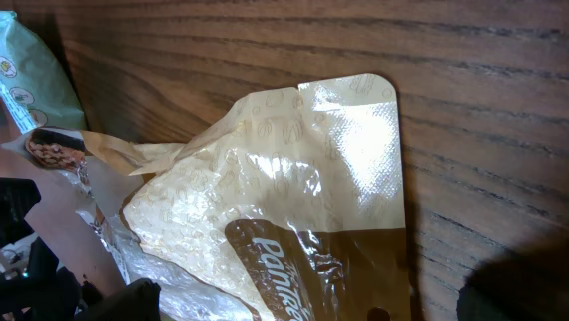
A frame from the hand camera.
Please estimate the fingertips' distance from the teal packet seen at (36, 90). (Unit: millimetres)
about 230 millimetres
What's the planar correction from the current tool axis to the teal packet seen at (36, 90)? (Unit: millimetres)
181 millimetres to the left; 37 millimetres up
